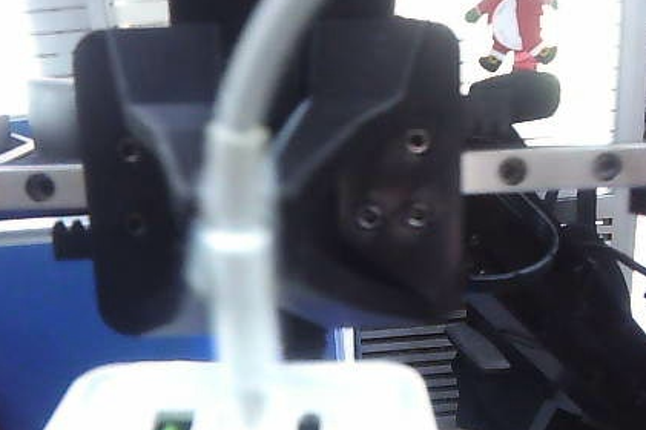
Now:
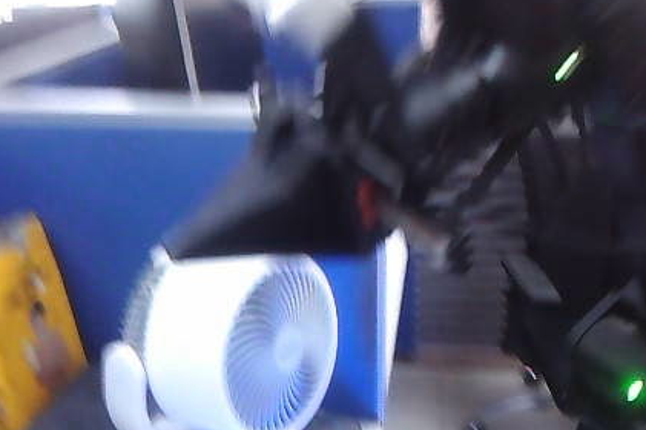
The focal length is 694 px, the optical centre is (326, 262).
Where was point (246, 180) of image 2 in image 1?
moved
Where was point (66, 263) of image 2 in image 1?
out of view
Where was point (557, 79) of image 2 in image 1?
moved
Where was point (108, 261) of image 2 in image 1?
[39, 389]
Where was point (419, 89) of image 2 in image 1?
moved
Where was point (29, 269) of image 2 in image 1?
out of view
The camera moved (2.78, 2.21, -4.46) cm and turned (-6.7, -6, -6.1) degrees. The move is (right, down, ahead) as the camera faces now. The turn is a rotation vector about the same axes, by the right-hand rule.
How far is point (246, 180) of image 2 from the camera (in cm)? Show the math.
In image 1: it moved, so can't triangulate
Depth by eye ≈ 30.6 cm
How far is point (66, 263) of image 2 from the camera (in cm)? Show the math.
In image 1: out of view, so can't triangulate
Depth by eye ≈ 98.7 cm
